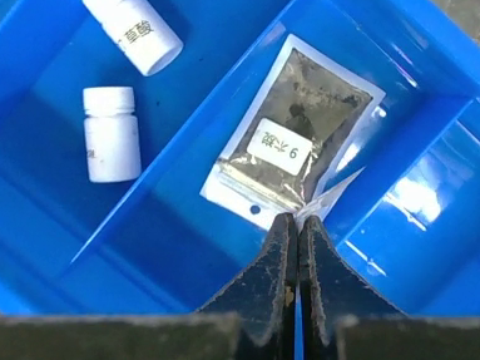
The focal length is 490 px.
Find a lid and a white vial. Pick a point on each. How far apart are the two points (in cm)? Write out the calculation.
Lid: at (102, 100), depth: about 23.4 cm
White vial: at (124, 13), depth: about 22.7 cm
Difference in the image plane: about 4.2 cm
Depth difference = 23.4 - 22.7 = 0.7 cm
Distance = sqrt(difference in the image plane^2 + depth difference^2) = sqrt(4.2^2 + 0.7^2) = 4.3 cm
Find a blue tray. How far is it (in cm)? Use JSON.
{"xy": [478, 211], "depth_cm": 27.1}
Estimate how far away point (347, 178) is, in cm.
26.4
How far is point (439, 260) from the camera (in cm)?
27.4
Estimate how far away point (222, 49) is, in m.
0.254
